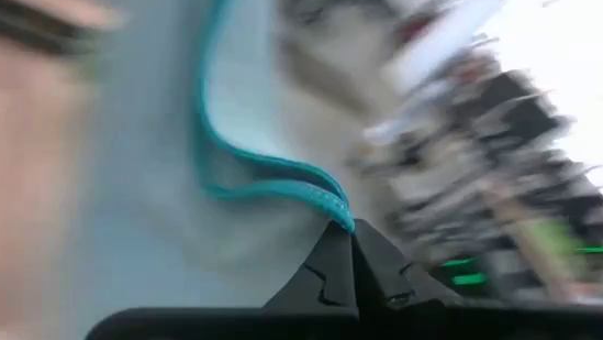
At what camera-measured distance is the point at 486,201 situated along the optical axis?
2.415 metres

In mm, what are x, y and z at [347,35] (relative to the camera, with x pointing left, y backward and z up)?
(-443, -3394, 1282)

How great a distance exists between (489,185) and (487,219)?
24.2 centimetres

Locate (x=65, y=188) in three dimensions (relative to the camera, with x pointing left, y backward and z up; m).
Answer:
(0.262, -0.394, -0.021)

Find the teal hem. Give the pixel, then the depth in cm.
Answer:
[334,210], 10.4 cm

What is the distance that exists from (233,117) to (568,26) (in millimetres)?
3430

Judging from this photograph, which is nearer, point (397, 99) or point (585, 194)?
point (585, 194)

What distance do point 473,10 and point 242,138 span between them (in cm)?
336.0

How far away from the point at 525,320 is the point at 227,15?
163 mm

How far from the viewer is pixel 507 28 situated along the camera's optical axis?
2836 millimetres

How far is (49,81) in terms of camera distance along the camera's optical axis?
463 millimetres

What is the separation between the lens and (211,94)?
0.147 metres

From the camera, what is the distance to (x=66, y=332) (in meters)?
0.319

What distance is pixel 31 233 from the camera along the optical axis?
1.130 feet

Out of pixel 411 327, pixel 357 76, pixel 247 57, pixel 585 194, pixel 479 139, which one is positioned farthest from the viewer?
pixel 357 76

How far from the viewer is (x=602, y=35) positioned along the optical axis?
2.575 meters

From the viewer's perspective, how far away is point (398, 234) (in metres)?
2.731

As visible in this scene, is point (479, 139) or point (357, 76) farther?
point (357, 76)
